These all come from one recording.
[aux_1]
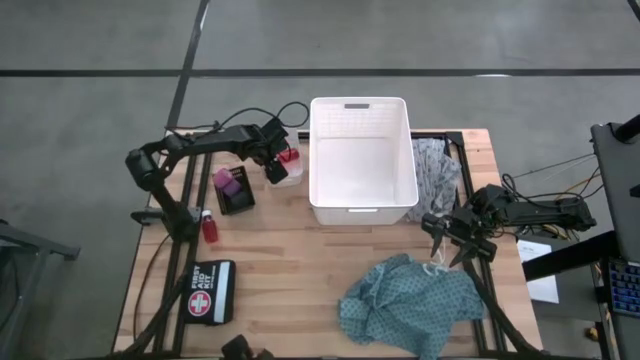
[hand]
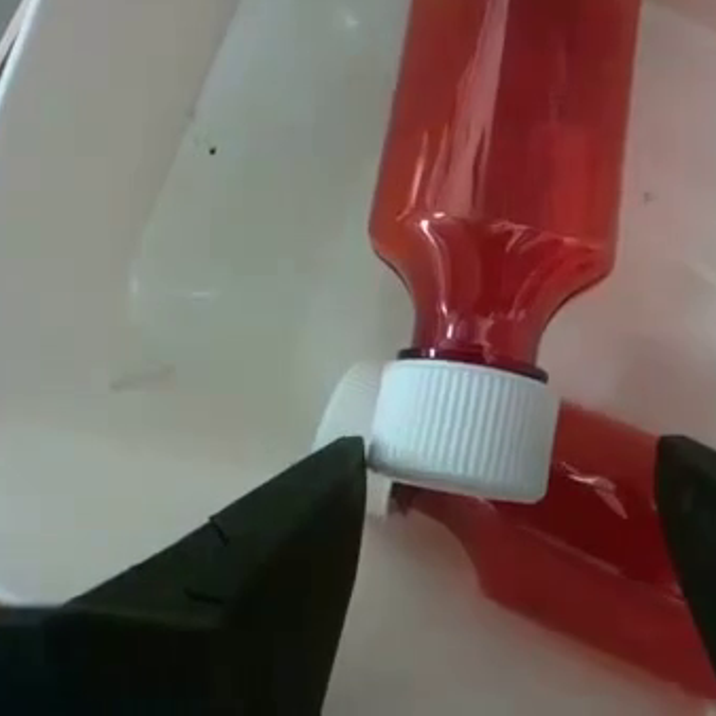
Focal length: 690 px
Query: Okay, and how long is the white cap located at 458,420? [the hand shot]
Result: Around 2.9 cm
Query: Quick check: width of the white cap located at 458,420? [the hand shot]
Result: Around 2.0 cm
